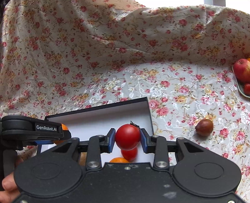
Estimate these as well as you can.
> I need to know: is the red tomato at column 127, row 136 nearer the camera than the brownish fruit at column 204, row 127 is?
yes
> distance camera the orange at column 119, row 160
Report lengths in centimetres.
about 19 cm
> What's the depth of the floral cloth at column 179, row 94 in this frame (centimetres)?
about 27 cm
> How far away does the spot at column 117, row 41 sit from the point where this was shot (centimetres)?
about 35 cm
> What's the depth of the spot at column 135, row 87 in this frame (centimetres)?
about 33 cm
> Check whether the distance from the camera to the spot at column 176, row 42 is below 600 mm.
yes
